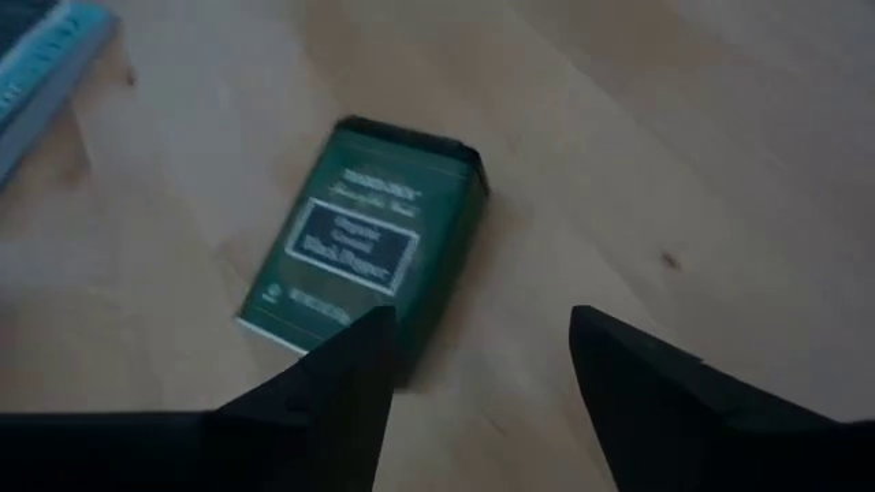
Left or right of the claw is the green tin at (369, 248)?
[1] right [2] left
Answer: 2
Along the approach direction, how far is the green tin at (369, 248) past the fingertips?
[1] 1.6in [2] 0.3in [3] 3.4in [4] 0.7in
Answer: 1
